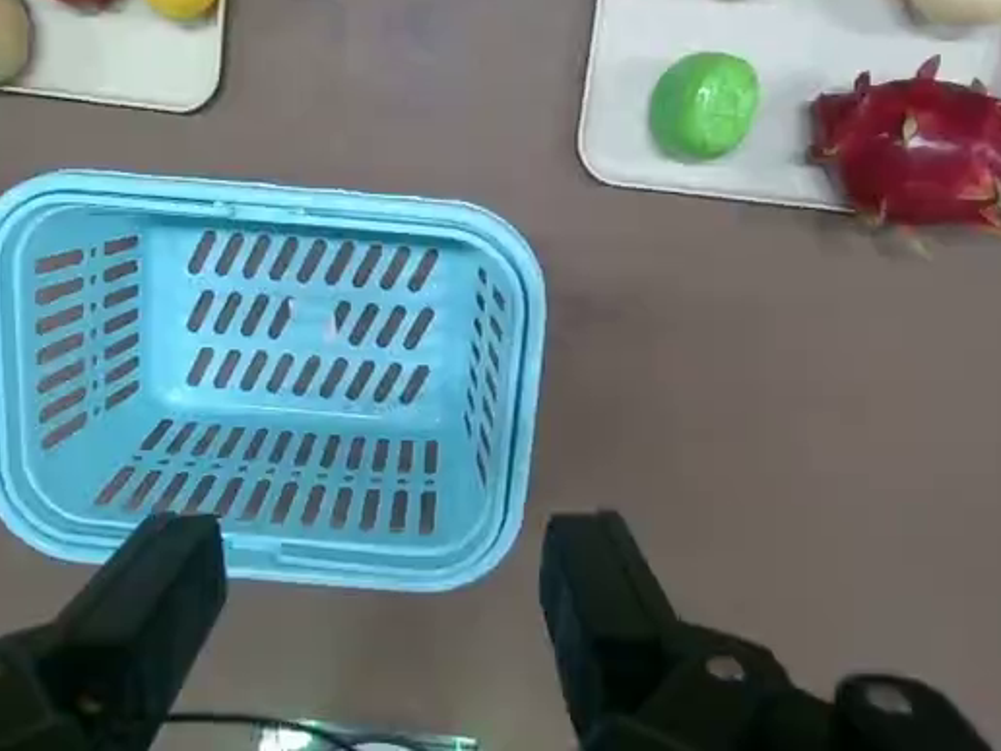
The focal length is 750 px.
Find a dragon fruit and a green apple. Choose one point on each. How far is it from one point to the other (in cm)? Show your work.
Dragon fruit: pixel (924, 154), depth ~ 47.6 cm
Green apple: pixel (705, 105), depth ~ 49.2 cm
Difference across the image ~ 14.0 cm
Depth difference = 49.2 - 47.6 = 1.6 cm
Distance = sqrt(difference across the image**2 + depth difference**2) = sqrt(14.0**2 + 1.6**2) = 14.1 cm
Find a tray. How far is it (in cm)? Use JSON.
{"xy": [635, 12], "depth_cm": 54.2}
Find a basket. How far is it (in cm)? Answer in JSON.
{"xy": [258, 383], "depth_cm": 61.2}
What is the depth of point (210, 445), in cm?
56.6
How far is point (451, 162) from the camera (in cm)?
56.9
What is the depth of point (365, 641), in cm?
65.6
